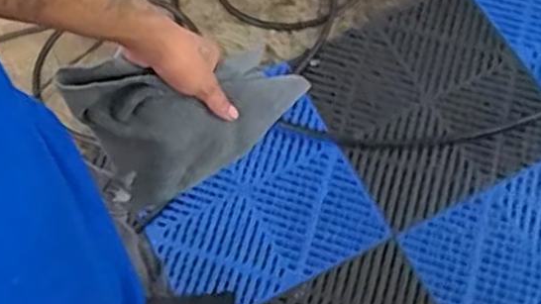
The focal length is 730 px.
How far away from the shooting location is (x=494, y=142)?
1.444m

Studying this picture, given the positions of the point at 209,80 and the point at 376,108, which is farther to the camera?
the point at 376,108

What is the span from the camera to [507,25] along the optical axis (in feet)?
5.064

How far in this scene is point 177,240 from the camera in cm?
134.8

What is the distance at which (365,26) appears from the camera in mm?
1527

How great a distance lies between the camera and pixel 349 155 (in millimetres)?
1414

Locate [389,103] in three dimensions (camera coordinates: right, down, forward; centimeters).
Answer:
(23.1, -9.6, 146.9)

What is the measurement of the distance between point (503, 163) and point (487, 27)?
0.292m

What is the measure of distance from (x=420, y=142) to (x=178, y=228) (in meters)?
0.490

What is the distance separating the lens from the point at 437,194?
4.604 ft

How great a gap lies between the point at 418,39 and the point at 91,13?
1.073 meters

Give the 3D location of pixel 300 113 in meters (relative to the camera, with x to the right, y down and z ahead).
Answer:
(0.056, -0.075, 1.414)

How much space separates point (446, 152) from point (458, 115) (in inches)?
3.20

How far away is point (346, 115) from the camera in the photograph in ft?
4.772

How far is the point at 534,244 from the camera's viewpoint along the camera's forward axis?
138.3 cm

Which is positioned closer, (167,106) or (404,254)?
(167,106)

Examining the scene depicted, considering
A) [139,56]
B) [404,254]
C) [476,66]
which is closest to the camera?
[139,56]

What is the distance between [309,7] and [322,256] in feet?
1.738

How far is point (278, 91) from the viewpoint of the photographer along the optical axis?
0.718 meters

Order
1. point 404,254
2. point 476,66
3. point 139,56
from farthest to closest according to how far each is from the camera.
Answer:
1. point 476,66
2. point 404,254
3. point 139,56

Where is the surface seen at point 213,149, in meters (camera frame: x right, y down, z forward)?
(-0.056, -0.003, 0.714)

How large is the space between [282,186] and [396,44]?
1.268ft

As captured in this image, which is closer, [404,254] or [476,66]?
[404,254]
